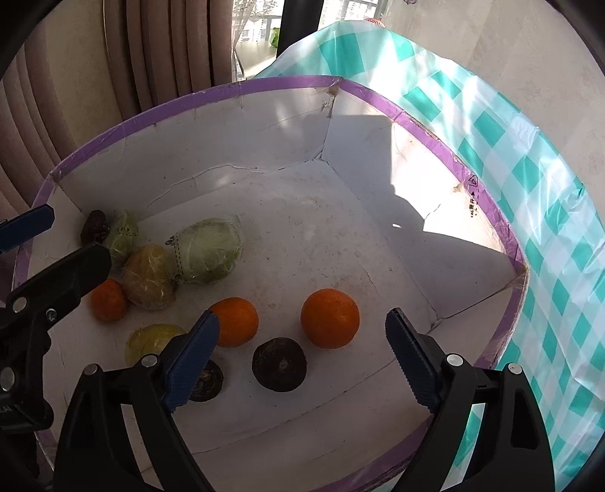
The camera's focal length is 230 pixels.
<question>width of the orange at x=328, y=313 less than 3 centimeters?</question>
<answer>nope</answer>
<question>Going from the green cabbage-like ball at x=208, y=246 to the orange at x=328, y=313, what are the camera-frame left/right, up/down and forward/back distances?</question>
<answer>right 8.9 centimeters, down 4.7 centimeters and back 0.4 centimeters</answer>
